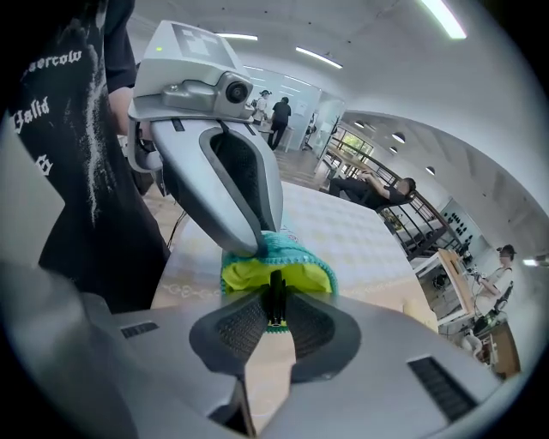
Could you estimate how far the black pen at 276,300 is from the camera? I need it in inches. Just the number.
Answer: 3.3
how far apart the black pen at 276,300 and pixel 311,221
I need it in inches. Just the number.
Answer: 12.4
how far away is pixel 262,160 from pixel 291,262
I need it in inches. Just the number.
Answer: 3.7
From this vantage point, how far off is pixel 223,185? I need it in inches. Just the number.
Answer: 3.4
